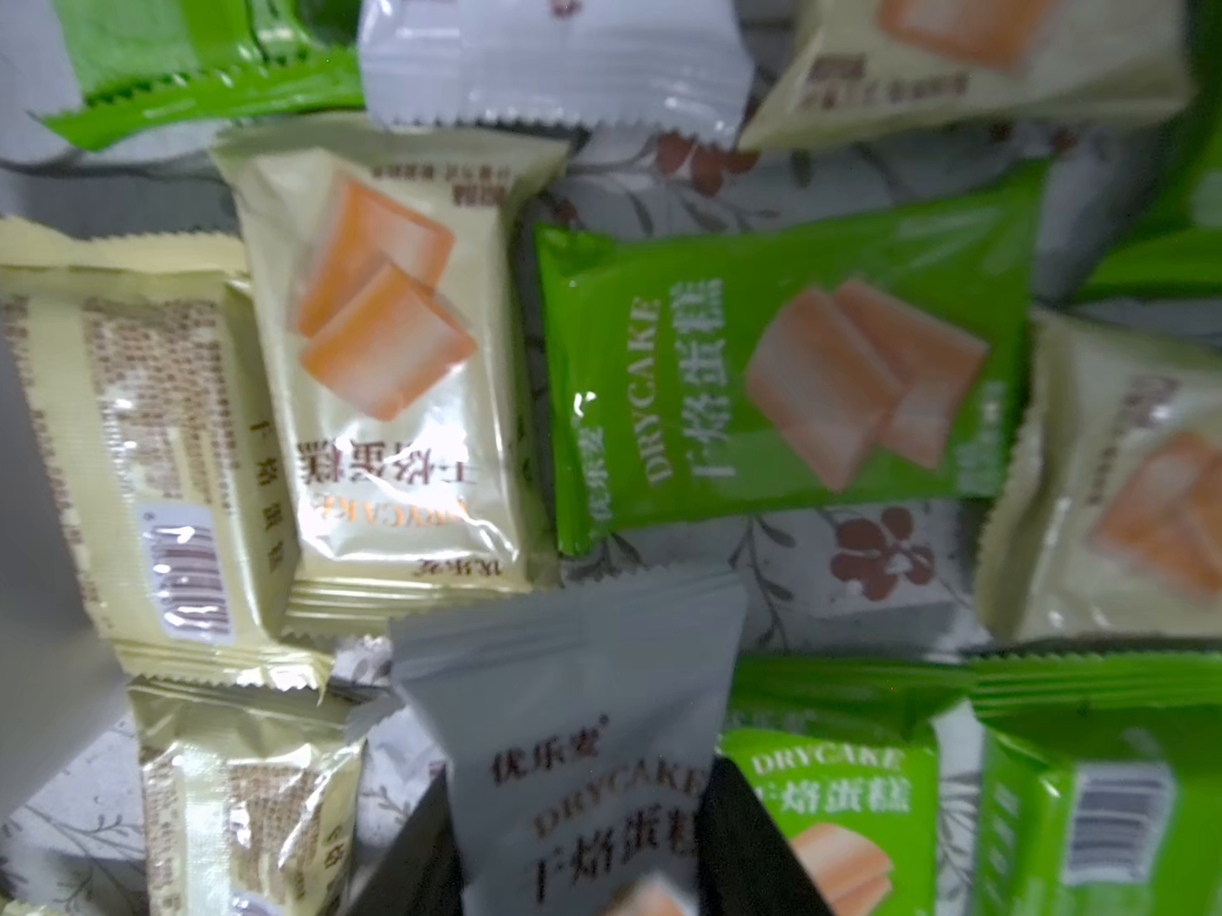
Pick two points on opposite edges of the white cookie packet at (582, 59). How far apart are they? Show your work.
True span ≈ 5.3 cm
Edges: (360, 59), (751, 59)
Span in the image = 751 - 360 = 391 px
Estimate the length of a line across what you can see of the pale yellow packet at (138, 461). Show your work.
True span ≈ 8.1 cm
Edges: (90, 241), (186, 679)
Span in the image = sqrt((186 - 90)^2 + (679 - 241)^2) = 448 px
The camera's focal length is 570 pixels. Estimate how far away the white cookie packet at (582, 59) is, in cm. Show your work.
Distance from the camera = focal length * true span / span in the image = 570 * 5.3 / 391 = 7.7 cm
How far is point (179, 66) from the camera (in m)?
0.081
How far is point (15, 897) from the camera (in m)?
0.167
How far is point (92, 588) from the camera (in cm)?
10.9
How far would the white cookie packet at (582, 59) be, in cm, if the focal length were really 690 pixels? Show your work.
Distance from the camera = focal length * true span / span in the image = 690 * 5.3 / 391 = 9.4 cm
